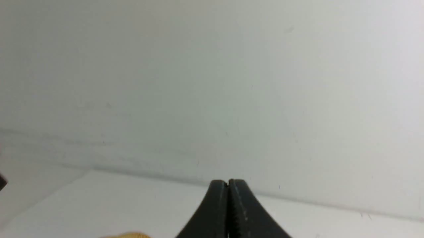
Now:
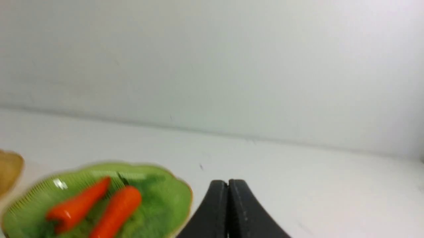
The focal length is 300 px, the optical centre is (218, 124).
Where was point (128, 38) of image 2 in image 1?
[260, 158]
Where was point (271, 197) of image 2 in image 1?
out of view
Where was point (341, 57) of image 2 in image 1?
out of view
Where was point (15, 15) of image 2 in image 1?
[179, 143]
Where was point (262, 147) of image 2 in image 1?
out of view
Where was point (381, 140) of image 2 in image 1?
out of view
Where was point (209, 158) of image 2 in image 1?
out of view
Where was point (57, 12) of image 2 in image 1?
[208, 141]
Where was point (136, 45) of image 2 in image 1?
[266, 162]
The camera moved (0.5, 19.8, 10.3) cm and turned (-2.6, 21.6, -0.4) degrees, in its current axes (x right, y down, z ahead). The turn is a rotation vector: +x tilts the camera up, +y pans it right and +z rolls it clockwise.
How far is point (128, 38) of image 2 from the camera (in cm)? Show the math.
Match in image 1: (260, 158)
Lens distortion: small
Corrected for the turn = (260, 158) rotated by (2.6, -21.6, 0.4) degrees = (145, 145)
Parallax in y = 145 - 38 = 107 px
Pixels from centre = 145 - 124 = 21 px
Depth = (focal length * move down - pixels from centre * move ahead) / parallax = (300 * 19.8 - 21 * 10.3) / 107 = (5940 - 216.3) / 107 = 5723.7 / 107 = 53.5 cm
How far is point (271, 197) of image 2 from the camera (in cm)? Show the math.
Match in image 1: out of view, so can't triangulate
Estimated depth ≈ 42.7 cm
